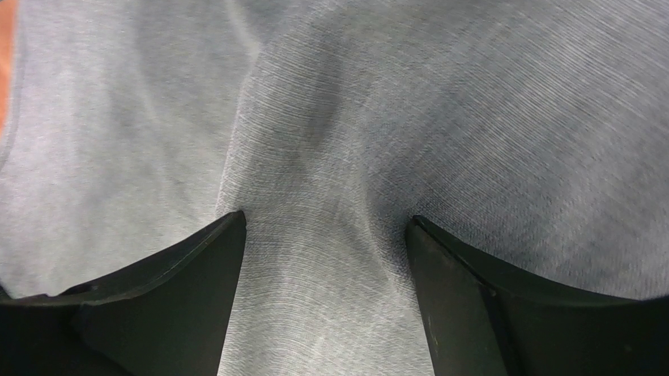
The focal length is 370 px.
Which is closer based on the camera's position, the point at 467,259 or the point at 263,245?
the point at 467,259

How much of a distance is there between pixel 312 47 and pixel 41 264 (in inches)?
10.48

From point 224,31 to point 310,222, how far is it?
0.10 metres

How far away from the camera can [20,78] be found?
248 millimetres

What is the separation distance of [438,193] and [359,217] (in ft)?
0.11

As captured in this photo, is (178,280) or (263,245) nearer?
(178,280)

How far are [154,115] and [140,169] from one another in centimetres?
3.4

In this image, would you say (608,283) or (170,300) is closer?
(170,300)

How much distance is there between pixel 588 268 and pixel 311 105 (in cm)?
12.3

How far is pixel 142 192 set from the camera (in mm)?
215

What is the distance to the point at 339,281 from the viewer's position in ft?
0.56

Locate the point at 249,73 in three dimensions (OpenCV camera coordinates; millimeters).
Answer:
(-40, -54, 171)

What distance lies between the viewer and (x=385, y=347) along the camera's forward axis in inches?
6.57

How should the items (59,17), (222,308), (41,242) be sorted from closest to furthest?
(222,308) → (59,17) → (41,242)

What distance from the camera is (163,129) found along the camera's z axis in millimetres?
201

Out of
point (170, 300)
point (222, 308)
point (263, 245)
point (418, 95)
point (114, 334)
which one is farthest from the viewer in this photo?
point (263, 245)

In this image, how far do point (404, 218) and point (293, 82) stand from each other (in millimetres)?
76

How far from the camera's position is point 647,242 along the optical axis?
123 mm

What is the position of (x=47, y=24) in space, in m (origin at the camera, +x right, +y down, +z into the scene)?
(-0.185, -0.105, 0.228)

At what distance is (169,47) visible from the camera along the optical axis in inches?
7.55

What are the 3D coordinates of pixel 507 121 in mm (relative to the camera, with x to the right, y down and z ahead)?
(64, -24, 134)

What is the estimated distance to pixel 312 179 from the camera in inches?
6.57

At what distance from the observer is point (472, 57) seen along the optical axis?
136mm
